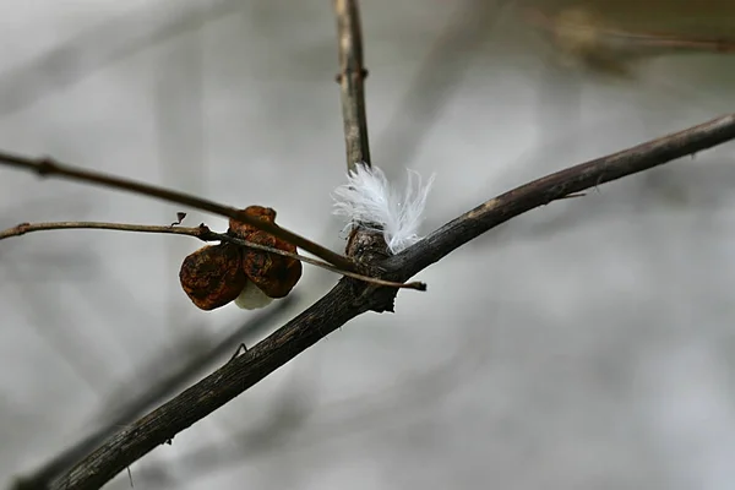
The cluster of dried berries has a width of 0.5 inches.
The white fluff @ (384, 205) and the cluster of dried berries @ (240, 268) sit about 0.7 inches from each other.
